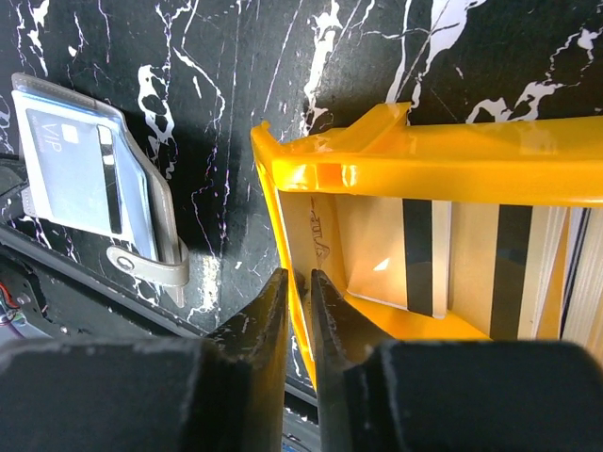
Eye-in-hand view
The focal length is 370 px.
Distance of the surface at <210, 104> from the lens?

20 centimeters

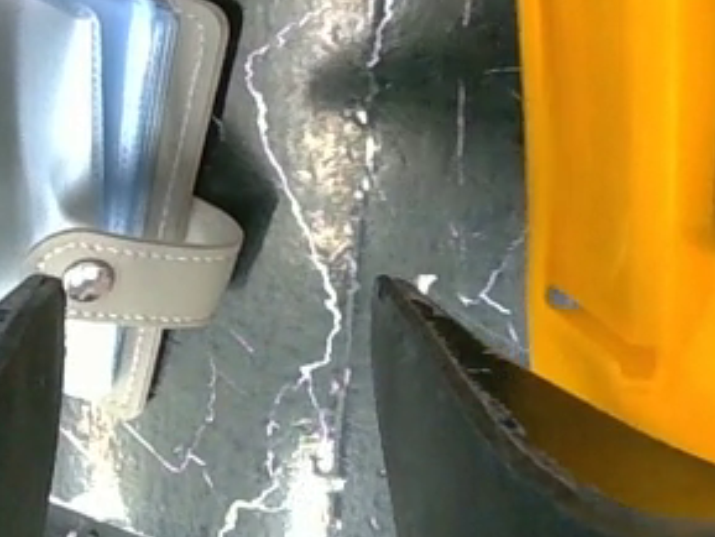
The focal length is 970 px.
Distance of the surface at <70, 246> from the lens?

17 centimeters

